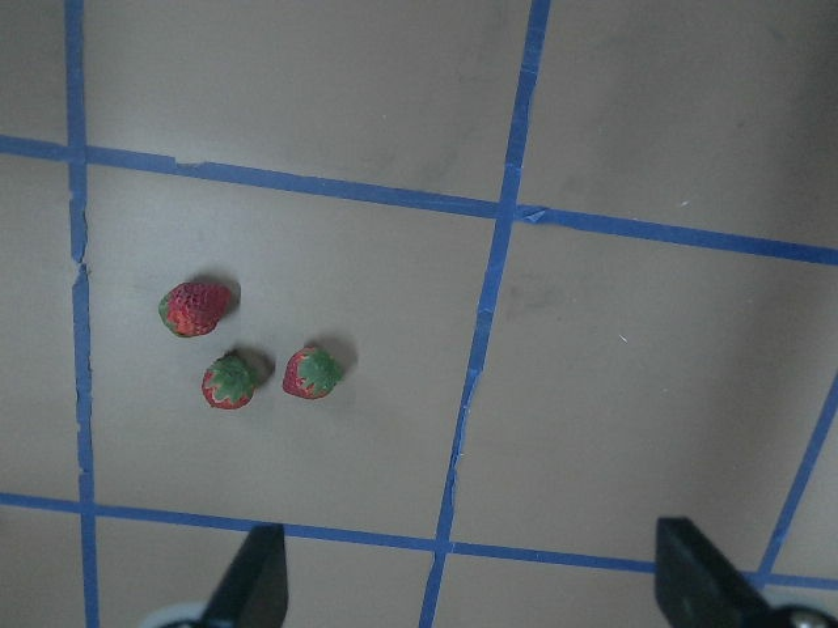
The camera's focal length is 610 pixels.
fingertips to the strawberry near (312, 372), full move in tool frame pls
Answer in inches. Number only. Use signs: + is left and down and forward.
3.0, -0.2, 7.5

